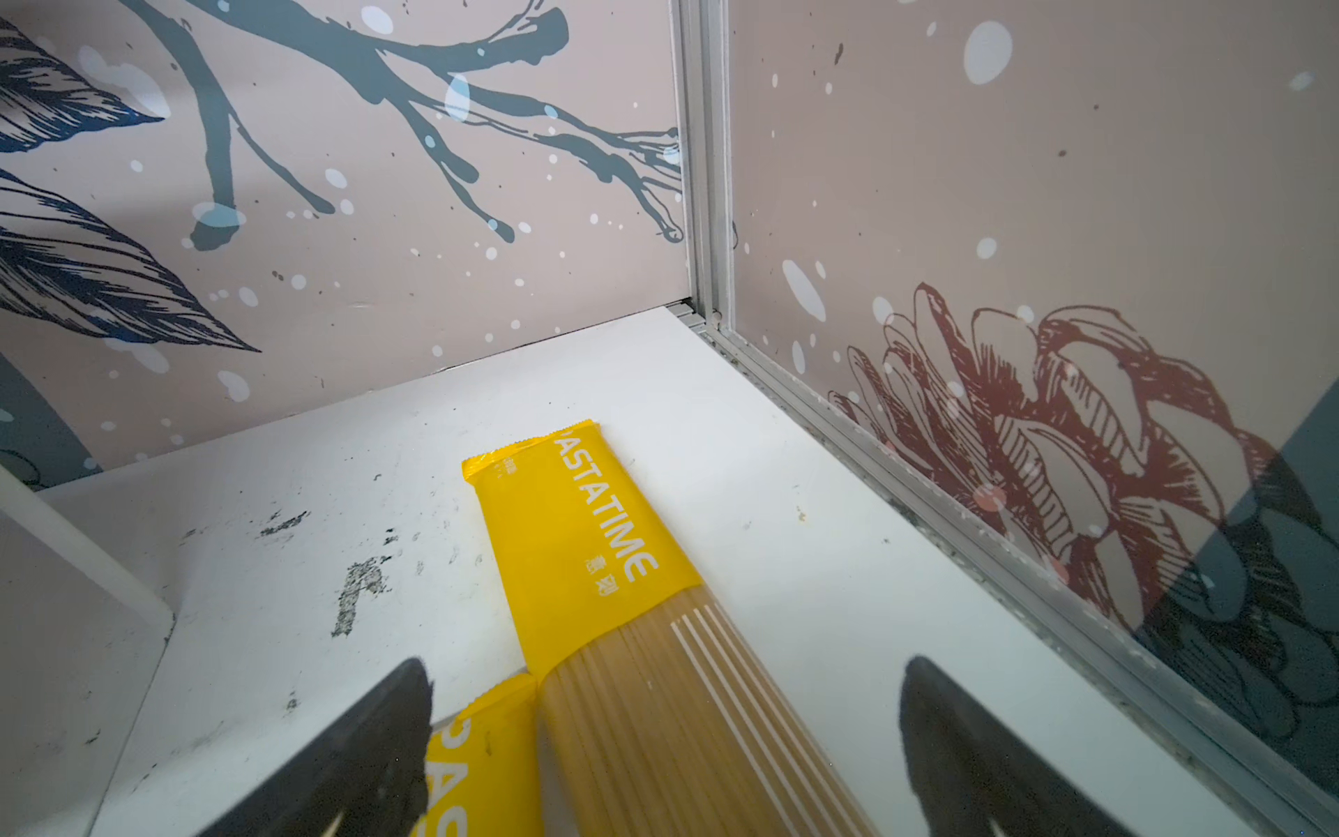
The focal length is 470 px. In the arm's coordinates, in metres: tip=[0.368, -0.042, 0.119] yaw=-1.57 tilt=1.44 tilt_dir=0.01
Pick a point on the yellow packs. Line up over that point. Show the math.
Yellow packs: at (579, 522)
Spot straight below the gripper: below the picture
Offset right in the picture ~ -0.050 m
Offset up in the picture ~ 0.125 m
Picture right, in the arm's axes = (cos(yaw), sin(yaw)) = (cos(-1.57), sin(-1.57)) = (0.001, -1.000)
Picture up, in the arm's axes = (-sin(yaw), cos(yaw)) = (1.000, 0.001)
Move = offset right * picture right + offset up * picture up = -0.050 * (0.001, -1.000) + 0.125 * (1.000, 0.001) = (0.125, 0.050) m
New position = tip + move = (0.368, -0.042) + (0.125, 0.050) = (0.493, 0.008) m
Length of the move = sqrt(0.125**2 + 0.050**2) = 0.135 m
Lined up before moving (within 0.02 m)? 0.135 >= 0.02, so no
